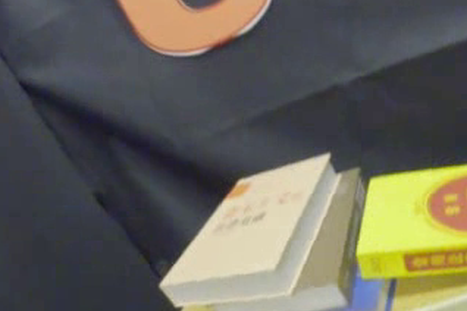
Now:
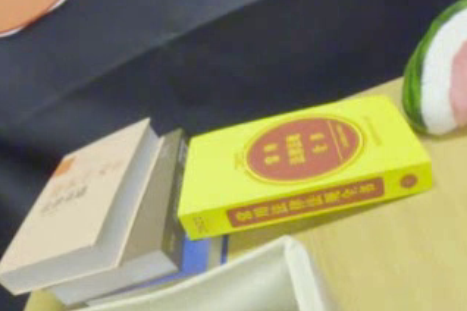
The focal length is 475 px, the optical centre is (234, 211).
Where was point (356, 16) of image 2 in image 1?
out of view
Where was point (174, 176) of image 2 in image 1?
[352, 214]
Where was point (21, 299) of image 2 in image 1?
out of view
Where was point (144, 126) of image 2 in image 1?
[324, 161]
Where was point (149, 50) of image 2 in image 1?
[336, 85]
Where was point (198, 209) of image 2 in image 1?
[377, 249]
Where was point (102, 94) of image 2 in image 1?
[280, 124]
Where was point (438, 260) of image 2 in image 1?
out of view
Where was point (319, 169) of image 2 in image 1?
out of view
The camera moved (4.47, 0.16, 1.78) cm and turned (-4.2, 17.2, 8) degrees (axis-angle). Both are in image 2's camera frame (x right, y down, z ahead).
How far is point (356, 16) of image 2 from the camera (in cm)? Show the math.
Same point in image 1: out of view, so can't triangulate
Depth by eye ≈ 70.8 cm
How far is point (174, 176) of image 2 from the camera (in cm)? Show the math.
Same point in image 1: (352, 214)
Lens distortion: too large to triangulate
Depth by eye ≈ 60.6 cm
